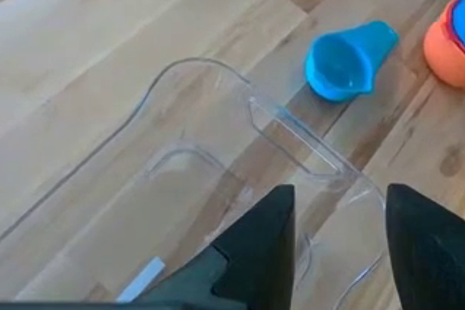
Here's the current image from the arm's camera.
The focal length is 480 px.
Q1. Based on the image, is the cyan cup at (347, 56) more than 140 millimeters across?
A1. Nope.

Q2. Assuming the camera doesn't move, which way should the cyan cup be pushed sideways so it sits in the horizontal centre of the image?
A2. left

